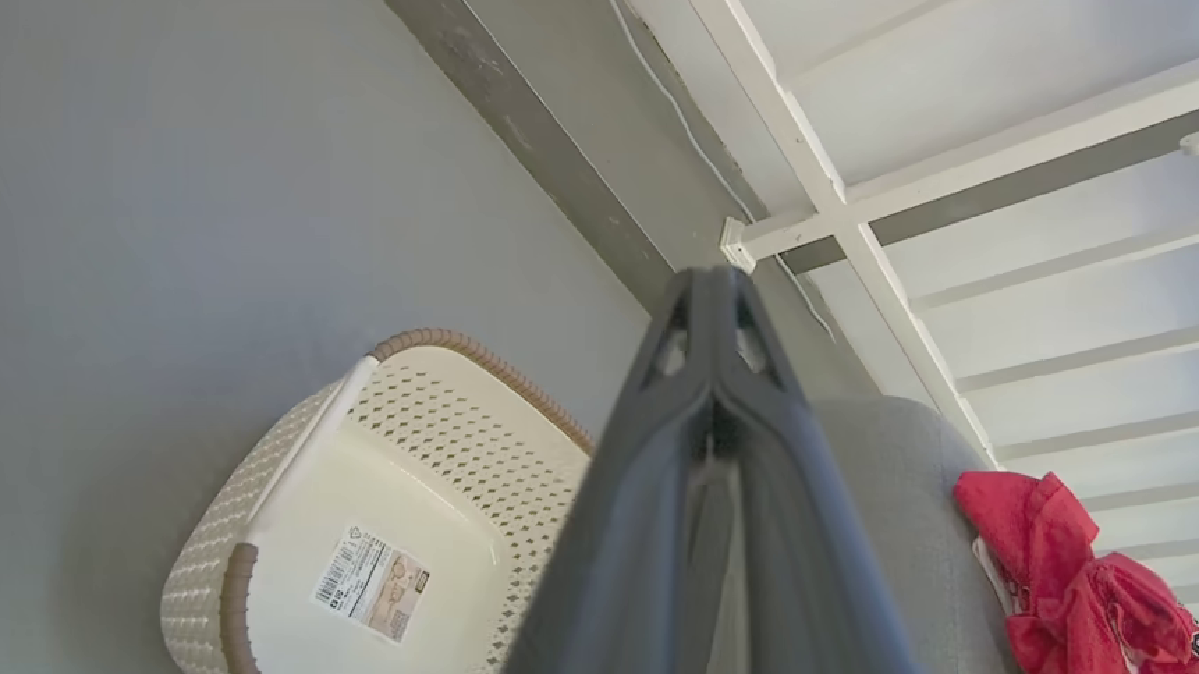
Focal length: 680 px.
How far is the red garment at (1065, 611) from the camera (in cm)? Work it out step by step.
Actual size ≈ 12.6 cm
Opposite edges: (1007, 629), (1163, 582)
Size in the image = √((1163 − 1007)² + (629 − 582)²) = 163 px
Distance from the camera = focal length × actual size ÷ size in the image = 680 × 12.6 ÷ 163 = 52.6 cm
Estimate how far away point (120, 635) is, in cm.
36.2
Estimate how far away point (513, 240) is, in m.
0.724
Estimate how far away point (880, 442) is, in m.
0.694
